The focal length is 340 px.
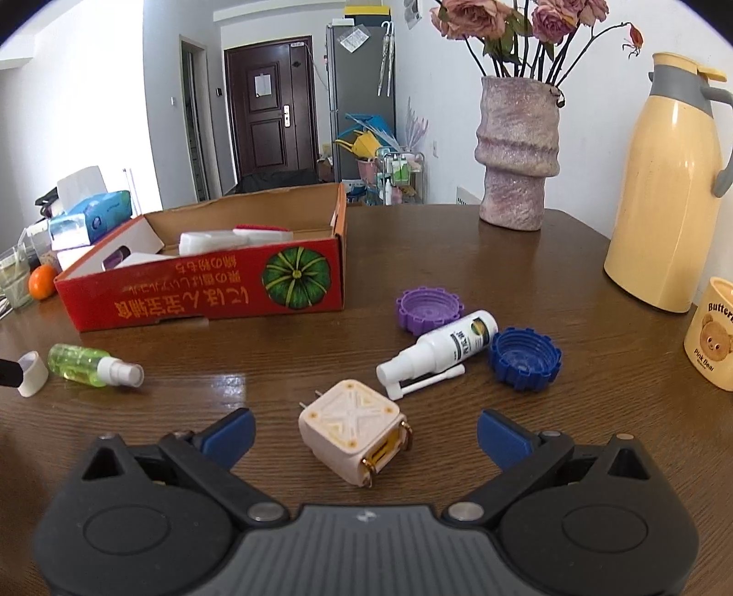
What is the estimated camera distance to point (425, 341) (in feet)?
0.735

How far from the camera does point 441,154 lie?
1534mm

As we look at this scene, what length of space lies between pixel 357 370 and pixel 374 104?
2939 millimetres

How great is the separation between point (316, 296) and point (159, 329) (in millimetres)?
163

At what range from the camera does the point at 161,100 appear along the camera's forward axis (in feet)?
6.489

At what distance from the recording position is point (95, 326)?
0.951 ft

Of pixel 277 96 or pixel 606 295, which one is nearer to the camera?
pixel 606 295

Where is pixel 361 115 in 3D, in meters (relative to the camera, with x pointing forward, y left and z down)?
(2.218, 0.053, -1.632)

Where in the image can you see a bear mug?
(713, 339)

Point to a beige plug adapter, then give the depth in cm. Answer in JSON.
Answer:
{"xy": [355, 431], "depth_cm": 15.9}

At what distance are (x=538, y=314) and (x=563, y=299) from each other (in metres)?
0.051

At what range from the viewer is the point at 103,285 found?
0.259m

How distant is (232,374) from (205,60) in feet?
14.298

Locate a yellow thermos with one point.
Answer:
(664, 193)

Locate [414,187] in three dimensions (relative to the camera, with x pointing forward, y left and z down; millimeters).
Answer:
(1893, -277, -855)

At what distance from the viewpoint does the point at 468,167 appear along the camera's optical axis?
1.258 metres

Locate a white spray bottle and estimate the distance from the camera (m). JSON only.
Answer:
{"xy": [440, 353], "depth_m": 0.219}

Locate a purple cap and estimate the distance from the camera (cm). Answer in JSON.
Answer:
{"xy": [429, 310], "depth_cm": 27.2}

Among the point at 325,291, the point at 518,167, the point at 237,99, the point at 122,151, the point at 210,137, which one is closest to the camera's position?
the point at 325,291

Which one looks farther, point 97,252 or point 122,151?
point 122,151

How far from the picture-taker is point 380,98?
94.70 inches

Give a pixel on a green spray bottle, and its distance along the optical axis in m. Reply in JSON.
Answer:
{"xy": [92, 372], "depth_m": 0.208}

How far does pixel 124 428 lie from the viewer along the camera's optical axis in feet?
0.632
